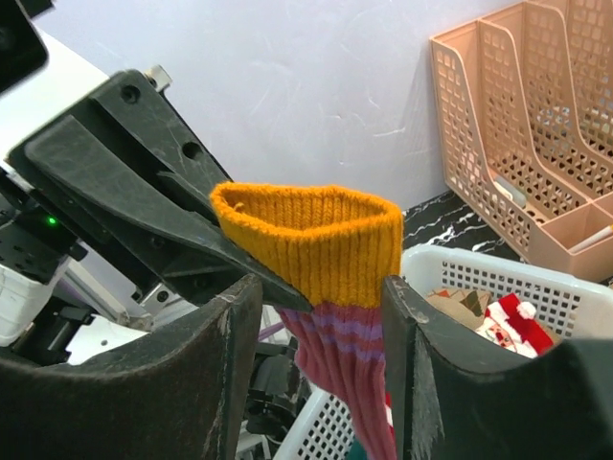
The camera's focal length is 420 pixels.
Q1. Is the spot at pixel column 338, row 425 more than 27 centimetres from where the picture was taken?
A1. Yep.

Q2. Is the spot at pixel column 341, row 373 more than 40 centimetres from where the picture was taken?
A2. Nope.

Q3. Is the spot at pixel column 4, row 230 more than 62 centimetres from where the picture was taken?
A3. Nope.

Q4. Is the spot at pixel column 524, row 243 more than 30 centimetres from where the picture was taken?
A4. Yep.

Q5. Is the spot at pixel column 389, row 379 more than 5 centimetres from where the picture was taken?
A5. Yep.

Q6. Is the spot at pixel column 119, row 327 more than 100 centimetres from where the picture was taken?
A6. Nope.

